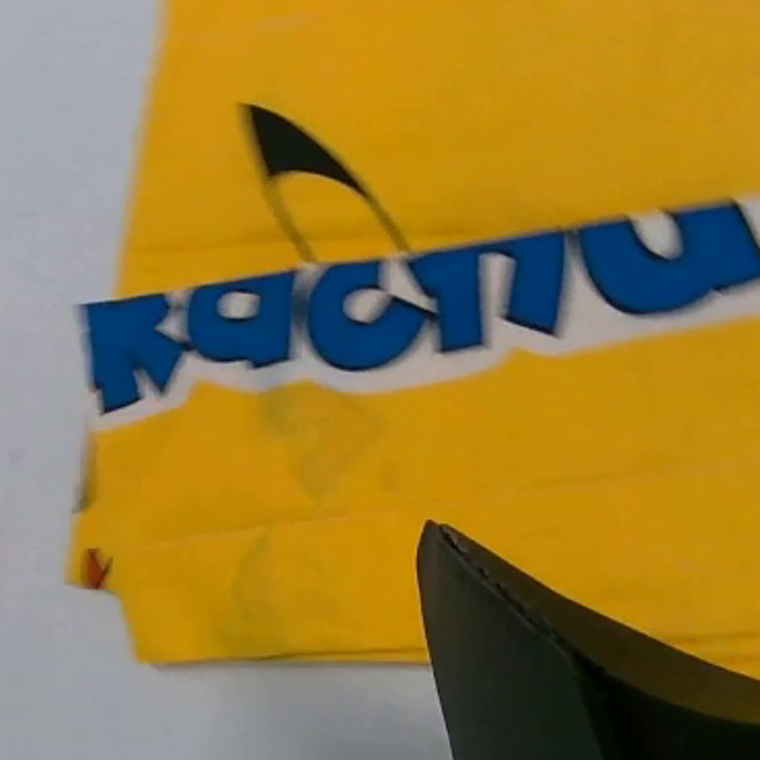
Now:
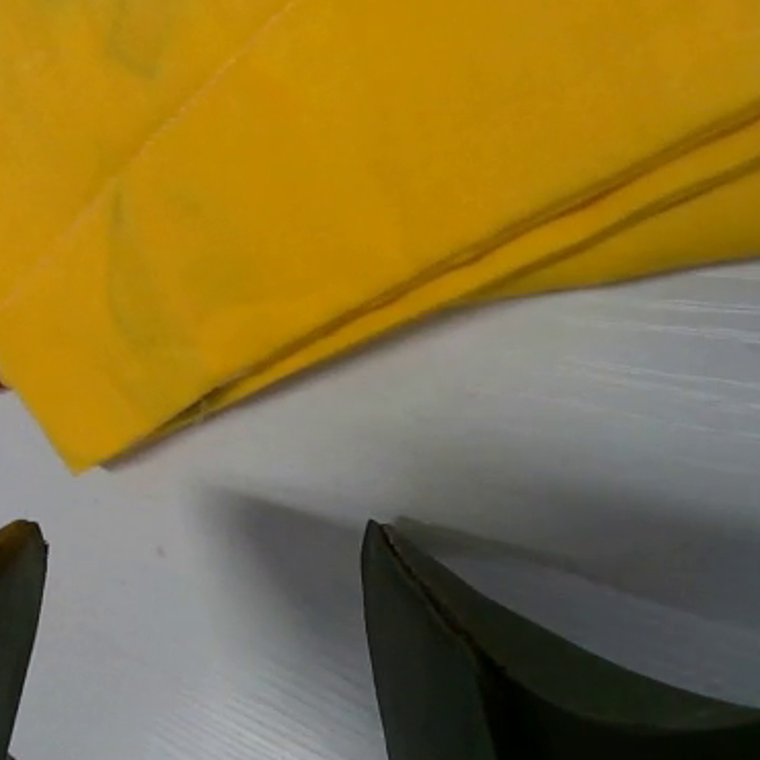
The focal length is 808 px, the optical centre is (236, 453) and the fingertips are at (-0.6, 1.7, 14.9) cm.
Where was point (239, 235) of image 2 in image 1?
[339, 590]
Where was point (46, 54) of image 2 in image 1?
[250, 450]
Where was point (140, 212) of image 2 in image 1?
[277, 551]
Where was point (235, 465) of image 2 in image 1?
[272, 699]
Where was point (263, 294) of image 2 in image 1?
[343, 622]
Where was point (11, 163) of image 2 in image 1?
[195, 483]
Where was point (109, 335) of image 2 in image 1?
[229, 601]
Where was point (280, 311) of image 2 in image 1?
[351, 634]
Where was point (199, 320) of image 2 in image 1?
[296, 618]
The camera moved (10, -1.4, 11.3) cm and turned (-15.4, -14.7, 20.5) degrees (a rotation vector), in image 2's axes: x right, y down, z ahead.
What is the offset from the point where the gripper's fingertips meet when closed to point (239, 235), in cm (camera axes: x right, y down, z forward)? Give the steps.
In image 1: (339, 590)
Lens distortion: small
Without the rotation = (339, 590) rotated by (15.4, 14.7, -20.5) degrees = (564, 290)
Shift in x = 564 - 239 = 325 px
Pixels from centre = 564 - 236 = 328 px
Depth = (focal length × move right - pixels from centre × move ahead) / shift = (808 × 10 - 328 × 11.3) / 325 = (8080 - 3706.4) / 325 = 4373.6 / 325 = 13.5 cm
Right of the camera = (x - centre x) × depth / focal length = (239 - 236) × 13.5 / 808 = 0.1 cm
Down from the camera = (y - centre y) × depth / focal length = (235 - 453) × 13.5 / 808 = -3.6 cm
From the fingertips = (right, down, depth) - fingertips = (0.1, -3.6, 13.5) - (-0.6, 1.7, 14.9) = (0.7, -5.3, -1.4) cm
Between the fingers? no
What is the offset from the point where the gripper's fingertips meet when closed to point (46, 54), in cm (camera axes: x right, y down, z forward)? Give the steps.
In image 1: (250, 450)
Lens distortion: small
Without the rotation = (250, 450) rotated by (15.4, 14.7, -20.5) degrees = (421, 182)
Shift in x = 421 - 46 = 375 px
Pixels from centre = 421 - 236 = 185 px
Depth = (focal length × move right - pixels from centre × move ahead) / shift = (808 × 10 - 185 × 11.3) / 375 = (8080 - 2090.5) / 375 = 5989.5 / 375 = 16.0 cm
Right of the camera = (x - centre x) × depth / focal length = (46 - 236) × 16.0 / 808 = -3.8 cm
Down from the camera = (y - centre y) × depth / focal length = (54 - 453) × 16.0 / 808 = -7.9 cm
From the fingertips = (right, down, depth) - fingertips = (-3.8, -7.9, 16.0) - (-0.6, 1.7, 14.9) = (-3.2, -9.6, 1.1) cm
Between the fingers? no
